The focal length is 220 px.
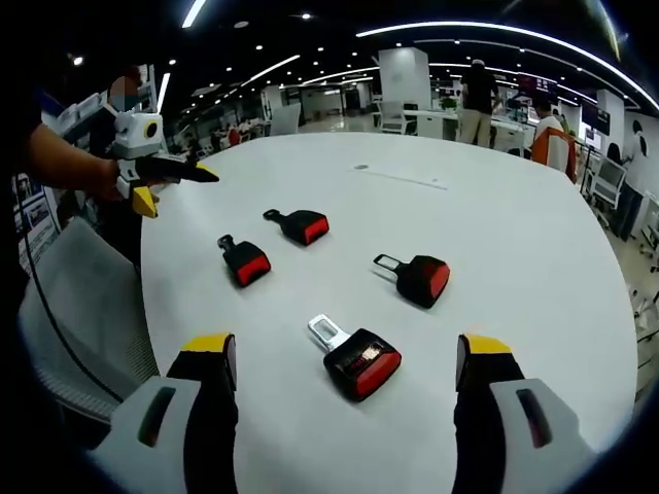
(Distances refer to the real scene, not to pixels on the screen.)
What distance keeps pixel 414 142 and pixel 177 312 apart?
3.332 ft

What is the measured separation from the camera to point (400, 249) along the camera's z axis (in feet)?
0.976

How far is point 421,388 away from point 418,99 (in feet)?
19.048

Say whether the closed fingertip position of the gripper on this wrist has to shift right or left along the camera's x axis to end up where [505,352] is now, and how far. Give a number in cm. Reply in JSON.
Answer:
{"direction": "right", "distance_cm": 7.6}

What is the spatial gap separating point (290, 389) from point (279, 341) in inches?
2.19

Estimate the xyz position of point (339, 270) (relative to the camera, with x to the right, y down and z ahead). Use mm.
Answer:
(3, 35, 279)

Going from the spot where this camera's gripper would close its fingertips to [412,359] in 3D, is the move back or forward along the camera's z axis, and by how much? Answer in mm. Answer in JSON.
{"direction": "forward", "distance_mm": 44}

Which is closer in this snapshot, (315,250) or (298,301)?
(298,301)

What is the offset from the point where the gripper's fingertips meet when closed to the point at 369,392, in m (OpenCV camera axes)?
(0.021, 0.056, 0.015)

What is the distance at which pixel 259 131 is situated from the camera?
5.115 meters

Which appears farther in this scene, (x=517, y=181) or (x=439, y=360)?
(x=517, y=181)

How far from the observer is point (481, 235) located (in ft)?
0.978

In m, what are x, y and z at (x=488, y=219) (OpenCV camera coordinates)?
(0.277, -0.042, 0.329)

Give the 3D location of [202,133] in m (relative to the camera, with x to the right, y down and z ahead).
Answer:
(-4.124, -3.345, 5.138)

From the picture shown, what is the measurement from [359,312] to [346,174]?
0.438 m

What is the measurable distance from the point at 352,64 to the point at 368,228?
22.459 ft

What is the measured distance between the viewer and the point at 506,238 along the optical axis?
28.2 cm

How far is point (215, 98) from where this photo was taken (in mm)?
4916

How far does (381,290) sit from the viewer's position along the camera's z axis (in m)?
0.243

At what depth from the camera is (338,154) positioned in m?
0.772

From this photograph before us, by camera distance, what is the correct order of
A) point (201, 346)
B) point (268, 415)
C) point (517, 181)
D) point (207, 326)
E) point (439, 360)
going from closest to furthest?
point (201, 346) < point (268, 415) < point (439, 360) < point (207, 326) < point (517, 181)

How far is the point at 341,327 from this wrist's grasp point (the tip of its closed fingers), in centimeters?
8.8

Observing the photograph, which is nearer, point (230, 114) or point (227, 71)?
point (227, 71)

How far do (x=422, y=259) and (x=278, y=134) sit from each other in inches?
72.12

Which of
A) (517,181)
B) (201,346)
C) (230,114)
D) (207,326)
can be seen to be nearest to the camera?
(201,346)

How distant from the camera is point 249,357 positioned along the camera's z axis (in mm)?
187

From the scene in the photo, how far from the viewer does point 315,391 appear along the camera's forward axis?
0.515 ft
